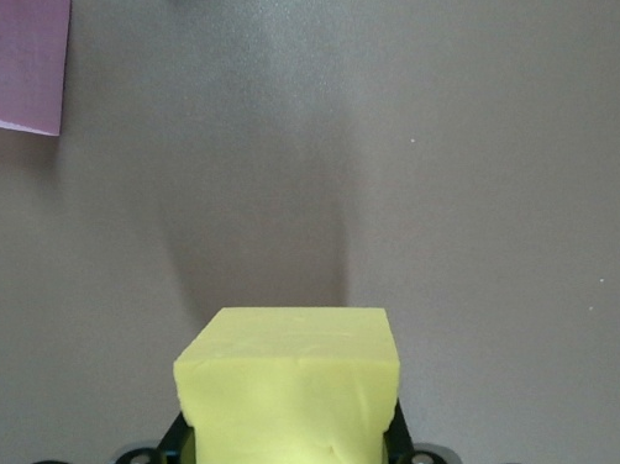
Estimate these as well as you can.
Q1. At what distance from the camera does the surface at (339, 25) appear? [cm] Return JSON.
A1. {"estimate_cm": 21.7}

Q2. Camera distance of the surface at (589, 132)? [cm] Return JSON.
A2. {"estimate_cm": 22.6}

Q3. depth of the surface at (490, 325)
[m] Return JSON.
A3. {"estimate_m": 0.233}

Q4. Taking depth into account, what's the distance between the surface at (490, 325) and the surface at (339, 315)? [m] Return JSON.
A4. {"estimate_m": 0.106}

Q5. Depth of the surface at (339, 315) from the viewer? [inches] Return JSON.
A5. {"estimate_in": 6.5}

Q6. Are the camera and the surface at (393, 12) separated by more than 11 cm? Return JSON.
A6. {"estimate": true}

